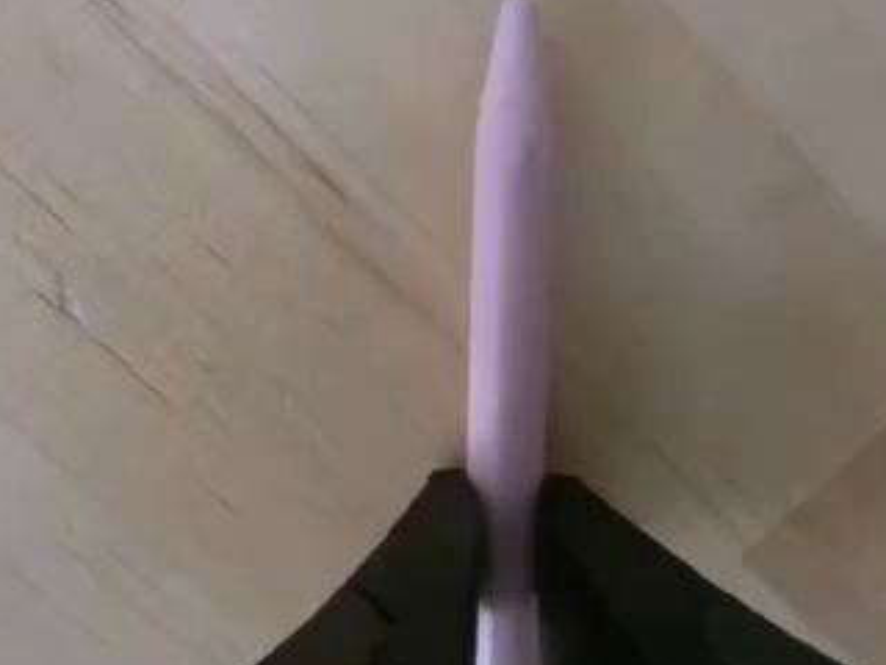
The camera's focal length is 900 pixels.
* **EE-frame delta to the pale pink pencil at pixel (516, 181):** 0.2 centimeters to the left / 4.1 centimeters up / 0.1 centimeters forward.
